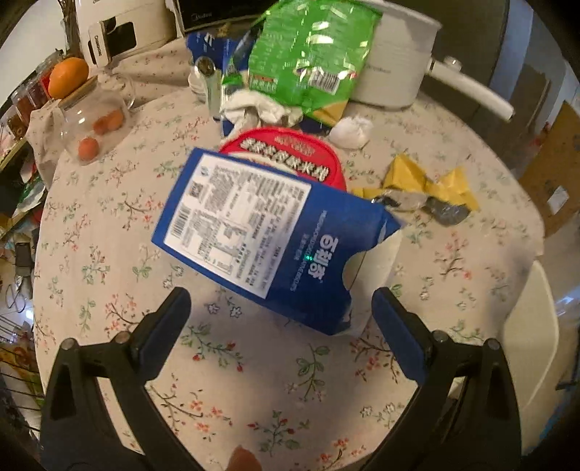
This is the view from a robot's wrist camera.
less depth (pixel (x=262, y=289) vs pixel (x=162, y=200)): pixel (x=262, y=289)
pixel (x=319, y=103) vs pixel (x=401, y=256) closest: pixel (x=401, y=256)
camera-nearest of pixel (x=394, y=287) and pixel (x=207, y=137): pixel (x=394, y=287)
pixel (x=458, y=233) depth (inches): 7.0
pixel (x=162, y=200) → pixel (x=319, y=103) length (inches): 7.9
